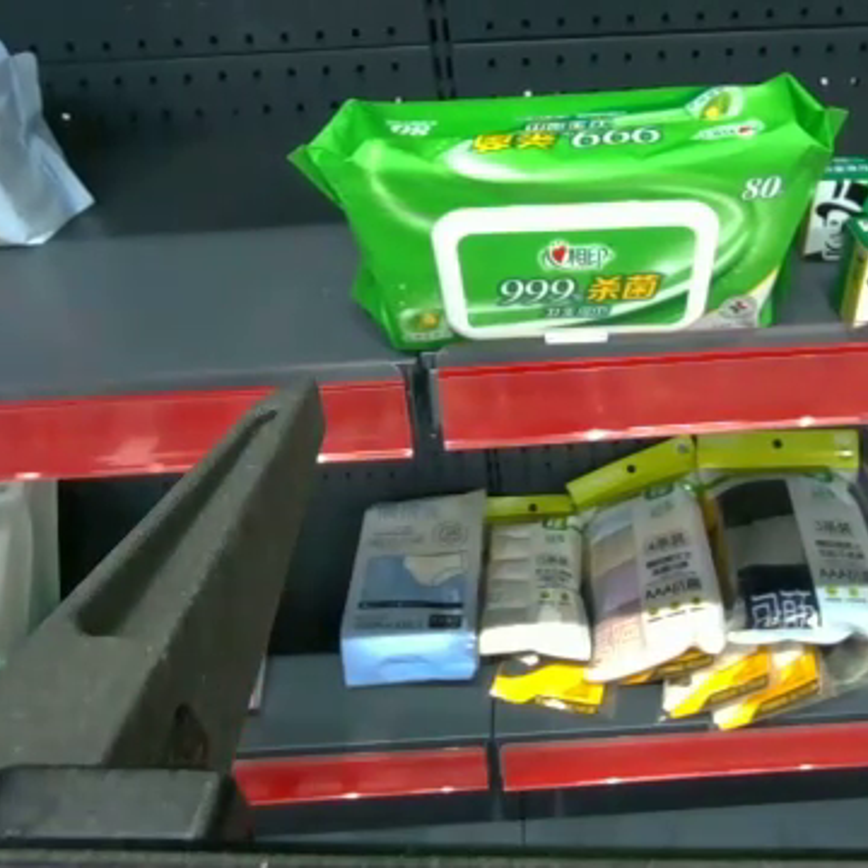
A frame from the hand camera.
Question: Estimate where the green pack is relative to the camera in 3D, returning x, y, z in metres with axes x right, y down, z forward.
Answer: 0.010, -0.086, 0.312

Question: What are the camera-frame x, y, z coordinates of the pale blue packet, in metres? The axes are x right, y down, z forward.
Answer: -0.128, 0.158, 0.722

